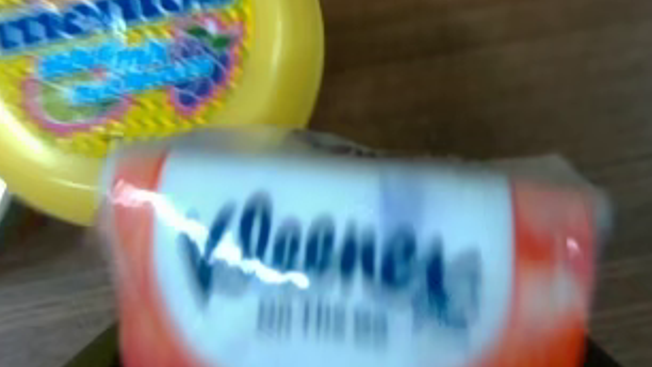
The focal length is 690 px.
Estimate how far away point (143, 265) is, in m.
0.070
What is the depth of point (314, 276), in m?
0.067
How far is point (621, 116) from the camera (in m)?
0.194
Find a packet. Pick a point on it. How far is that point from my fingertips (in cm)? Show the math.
Where the fingertips would meet: pixel (339, 344), depth ≈ 9.5 cm
Packet: pixel (352, 289), depth ≈ 6.7 cm
Ahead = object depth - fingertip depth = 6.7 - 9.5 = -2.8 cm
Right of the fingertips ≈ 0.2 cm
Down from the fingertips ≈ -1.5 cm
Total distance = sqrt(ahead^2 + right^2 + down^2) = sqrt((-2.8)^2 + 0.2^2 + (-1.5)^2) = 3.2 cm
